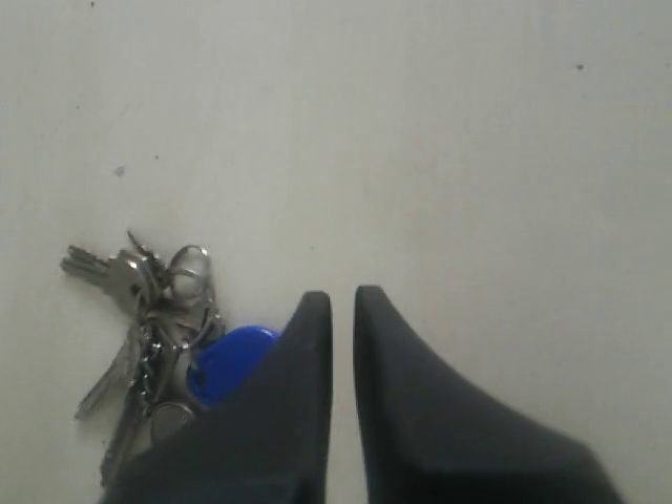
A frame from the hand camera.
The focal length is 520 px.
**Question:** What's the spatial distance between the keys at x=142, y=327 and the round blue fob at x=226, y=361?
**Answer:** 1.4 inches.

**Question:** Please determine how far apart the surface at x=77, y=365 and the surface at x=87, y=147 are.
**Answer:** 3.4 inches.

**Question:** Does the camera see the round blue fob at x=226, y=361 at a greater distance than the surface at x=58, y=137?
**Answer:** No.

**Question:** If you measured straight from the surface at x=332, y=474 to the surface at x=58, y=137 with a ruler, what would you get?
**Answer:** 6.8 inches.

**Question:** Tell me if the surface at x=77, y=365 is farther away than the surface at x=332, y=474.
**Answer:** Yes.

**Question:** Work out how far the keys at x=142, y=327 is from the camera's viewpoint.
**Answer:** 7.1 inches.

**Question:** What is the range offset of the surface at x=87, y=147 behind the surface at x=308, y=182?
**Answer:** 1.6 inches.

